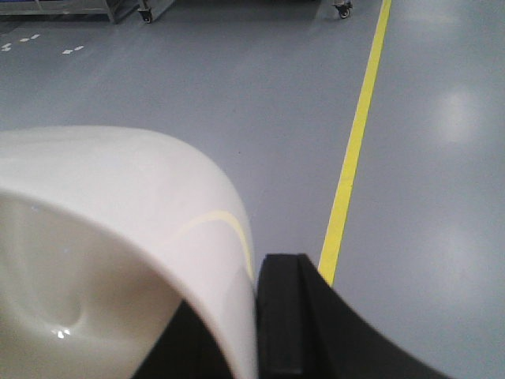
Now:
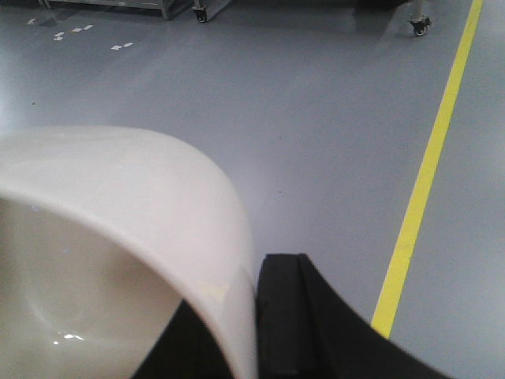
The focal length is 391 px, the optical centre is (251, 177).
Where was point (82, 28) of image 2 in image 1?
[29, 38]
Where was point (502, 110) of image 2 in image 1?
[415, 68]
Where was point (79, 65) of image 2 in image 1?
[31, 70]
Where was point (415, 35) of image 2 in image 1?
[340, 17]
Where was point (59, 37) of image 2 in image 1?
[7, 48]
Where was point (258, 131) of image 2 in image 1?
[215, 107]
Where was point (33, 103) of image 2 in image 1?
out of view
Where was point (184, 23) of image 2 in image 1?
[130, 25]
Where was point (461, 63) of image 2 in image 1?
[380, 36]
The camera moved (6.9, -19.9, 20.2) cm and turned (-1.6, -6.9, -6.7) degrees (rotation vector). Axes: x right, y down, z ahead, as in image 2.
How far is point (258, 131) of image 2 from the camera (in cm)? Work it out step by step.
In image 1: (215, 107)
Lens distortion: small
Without the rotation = (215, 107) rotated by (1.6, 6.9, 6.7) degrees = (271, 95)
Parallax in y = 95 - 131 = -36 px
Pixels from centre = 95 - 177 = -82 px
Depth = (focal length × move down - pixels from centre × move ahead) / parallax = (391 × (-19.9) - (-82) × 20.2) / (-36) = (-7780.9 - (-1656.4)) / (-36) = -6124.5 / (-36) = 170.1 cm
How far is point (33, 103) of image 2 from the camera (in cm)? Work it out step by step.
In image 1: out of view, so can't triangulate
Estimated depth ≈ 221.6 cm
